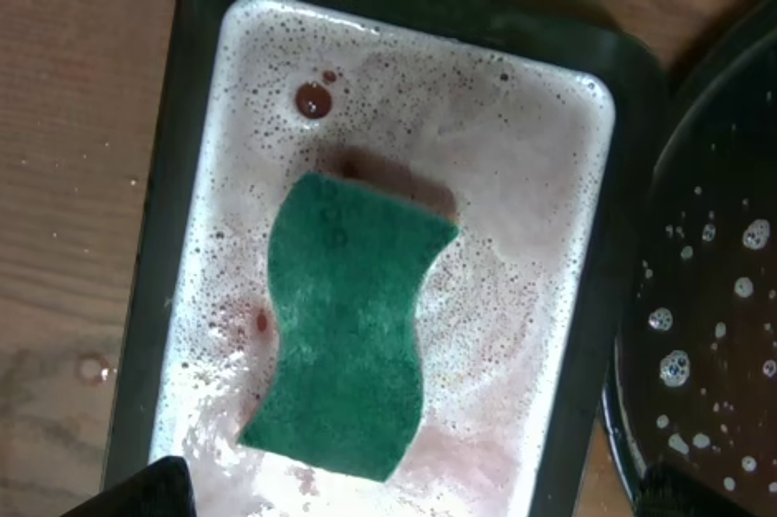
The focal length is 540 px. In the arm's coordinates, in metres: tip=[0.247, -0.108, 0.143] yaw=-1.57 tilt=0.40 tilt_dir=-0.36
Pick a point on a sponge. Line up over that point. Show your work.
Sponge: at (357, 241)
Where the gripper would land: (367, 355)
Error right in the picture ≈ -0.004 m
Error up in the picture ≈ 0.046 m
Picture right, in the arm's axes = (cos(yaw), sin(yaw)) = (cos(-1.57), sin(-1.57)) = (0.001, -1.000)
Picture up, in the arm's axes = (-sin(yaw), cos(yaw)) = (1.000, 0.001)
Move = error right × picture right + error up × picture up = -0.004 × (0.001, -1.000) + 0.046 × (1.000, 0.001) = (0.046, 0.004) m
Goal = tip + move = (0.247, -0.108) + (0.046, 0.004) = (0.293, -0.104) m
Distance to move = √(0.046² + 0.004²) = 0.046 m
Lined up already (within 0.02 m)? 0.046 ≥ 0.02, so no
